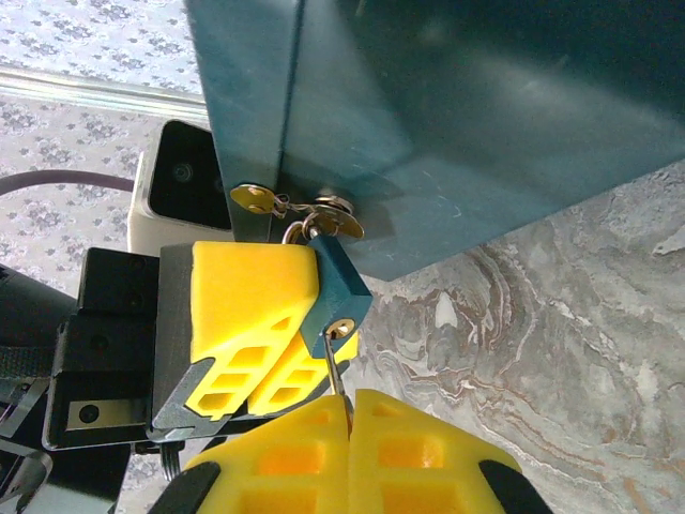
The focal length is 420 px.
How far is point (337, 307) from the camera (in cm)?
9.7
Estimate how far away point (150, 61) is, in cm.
67.6
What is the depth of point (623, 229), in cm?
11.3
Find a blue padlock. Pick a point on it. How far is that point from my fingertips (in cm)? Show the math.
Where the fingertips would meet: pixel (349, 415), depth ≈ 9.4 cm
Blue padlock: pixel (344, 302), depth ≈ 9.7 cm
Forward = object depth - fingertip depth = 9.7 - 9.4 = 0.3 cm
Right of the fingertips ≈ -0.1 cm
Down from the fingertips ≈ -2.5 cm
Distance = √(forward² + right² + down²) = √(0.3² + (-0.1)² + (-2.5)²) = 2.5 cm
